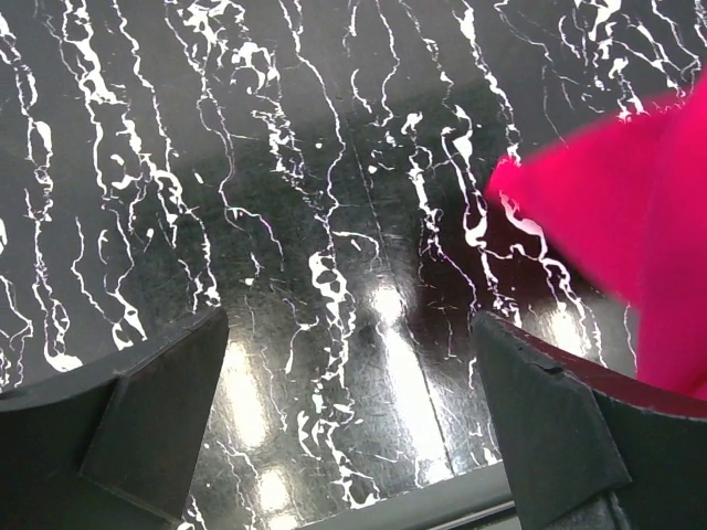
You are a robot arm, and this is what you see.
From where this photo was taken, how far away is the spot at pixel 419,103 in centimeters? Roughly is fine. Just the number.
36

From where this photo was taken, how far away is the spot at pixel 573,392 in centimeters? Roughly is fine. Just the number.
8

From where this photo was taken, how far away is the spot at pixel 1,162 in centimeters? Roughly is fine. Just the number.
35

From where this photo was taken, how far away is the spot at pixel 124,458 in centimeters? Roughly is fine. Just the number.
8

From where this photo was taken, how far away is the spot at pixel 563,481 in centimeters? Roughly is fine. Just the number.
9

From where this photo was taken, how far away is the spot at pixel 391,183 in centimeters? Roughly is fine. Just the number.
36

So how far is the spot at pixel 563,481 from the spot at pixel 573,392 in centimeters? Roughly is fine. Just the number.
2

